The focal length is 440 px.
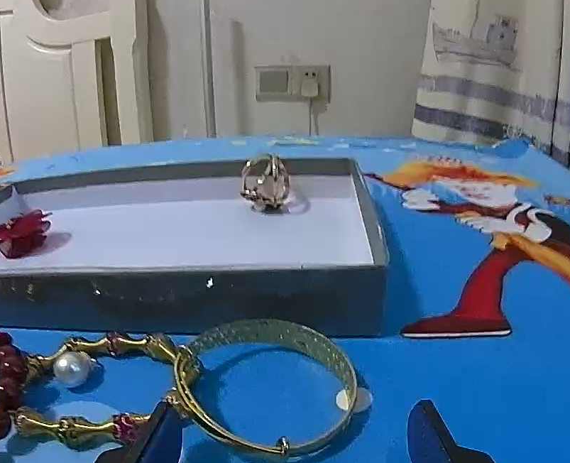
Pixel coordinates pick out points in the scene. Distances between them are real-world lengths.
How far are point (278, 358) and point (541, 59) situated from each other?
55.6cm

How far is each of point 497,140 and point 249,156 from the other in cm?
44.8

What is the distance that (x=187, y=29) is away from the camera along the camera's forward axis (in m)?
0.97

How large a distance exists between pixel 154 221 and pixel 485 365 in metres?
0.23

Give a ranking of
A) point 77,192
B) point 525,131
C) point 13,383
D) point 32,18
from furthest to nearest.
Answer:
point 32,18 > point 525,131 > point 77,192 > point 13,383

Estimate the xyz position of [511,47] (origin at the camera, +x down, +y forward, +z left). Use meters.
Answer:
(-0.324, 0.624, -0.371)

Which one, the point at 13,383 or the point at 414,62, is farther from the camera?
the point at 414,62

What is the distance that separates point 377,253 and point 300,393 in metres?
0.07

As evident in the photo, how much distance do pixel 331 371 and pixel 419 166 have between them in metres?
0.33

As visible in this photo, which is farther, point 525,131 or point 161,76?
point 161,76

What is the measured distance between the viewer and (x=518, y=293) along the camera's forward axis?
200 mm

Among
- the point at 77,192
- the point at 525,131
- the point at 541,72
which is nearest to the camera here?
the point at 77,192

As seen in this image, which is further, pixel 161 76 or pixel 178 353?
pixel 161 76

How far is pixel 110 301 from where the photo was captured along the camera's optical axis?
170 mm

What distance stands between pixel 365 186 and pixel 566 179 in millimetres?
297

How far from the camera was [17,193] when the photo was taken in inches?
13.17

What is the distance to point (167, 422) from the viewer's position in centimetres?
9.7

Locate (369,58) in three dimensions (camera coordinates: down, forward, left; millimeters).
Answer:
(-412, 966, -193)

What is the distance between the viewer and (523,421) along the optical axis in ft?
0.40

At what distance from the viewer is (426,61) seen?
74.7 cm

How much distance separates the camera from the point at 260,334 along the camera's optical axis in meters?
0.17

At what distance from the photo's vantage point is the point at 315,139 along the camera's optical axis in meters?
0.56

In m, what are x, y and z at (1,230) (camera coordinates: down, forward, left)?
(-0.008, 0.251, 0.190)
